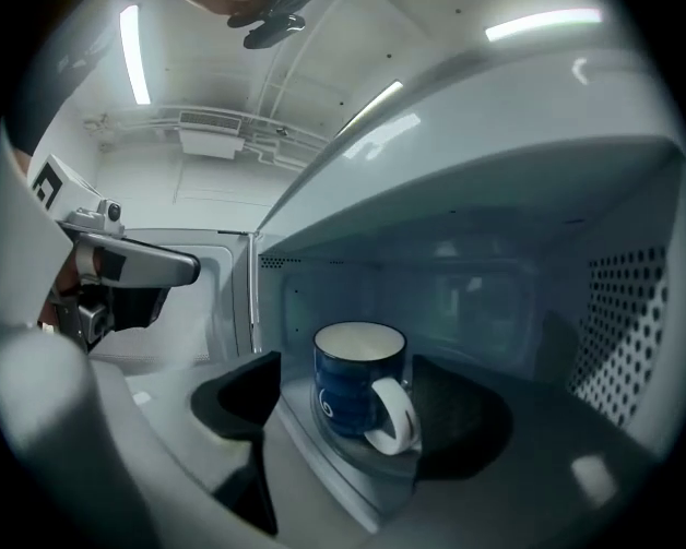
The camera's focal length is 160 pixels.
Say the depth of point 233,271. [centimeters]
around 20.5 centimeters

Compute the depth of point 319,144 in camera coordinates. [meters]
around 2.701 meters

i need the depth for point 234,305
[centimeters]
around 20.8 centimeters

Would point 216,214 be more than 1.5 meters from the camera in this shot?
yes

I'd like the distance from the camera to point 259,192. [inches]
around 105.6 inches

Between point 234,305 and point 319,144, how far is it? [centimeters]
around 359.1 centimeters

